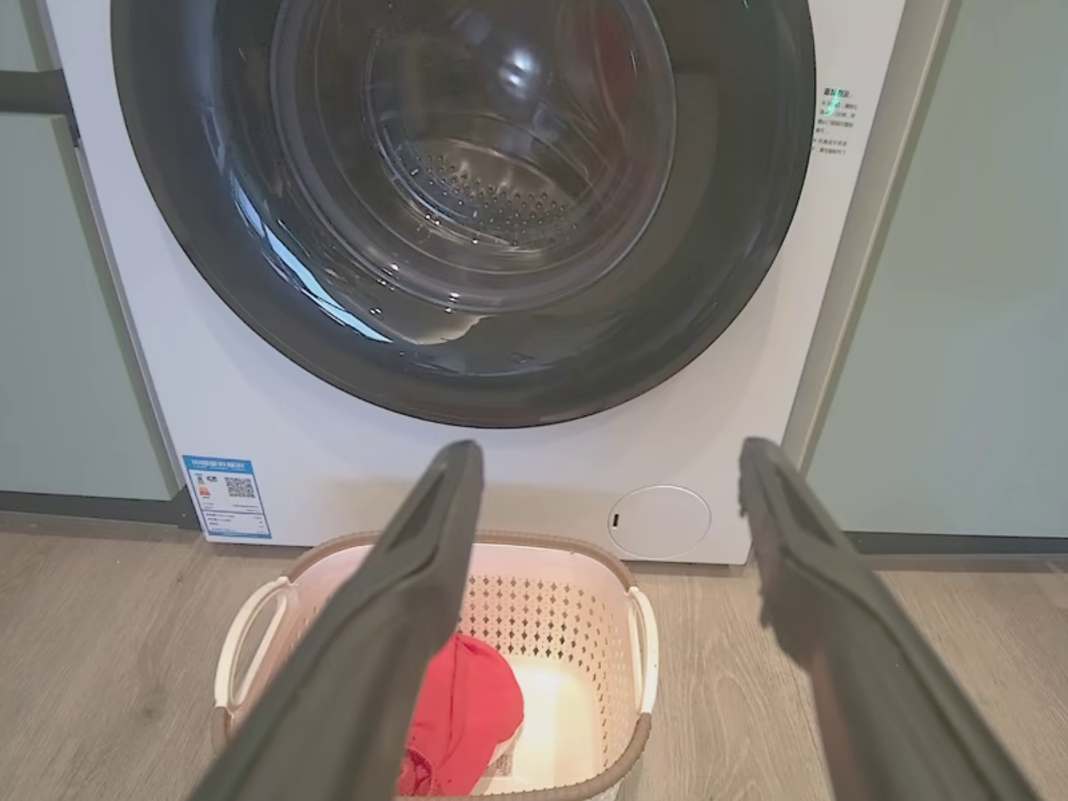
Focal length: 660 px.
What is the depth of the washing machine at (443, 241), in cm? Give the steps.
Actual size: about 59.0 cm
Edges: (106, 241), (837, 241)
Size in pixels = 837 - 106 = 731 px
Depth = focal length * actual size / size in pixels = 660 * 59.0 / 731 = 53.3 cm
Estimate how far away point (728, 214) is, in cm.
49.4
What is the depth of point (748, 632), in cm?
70.9
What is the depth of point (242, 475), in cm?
65.0
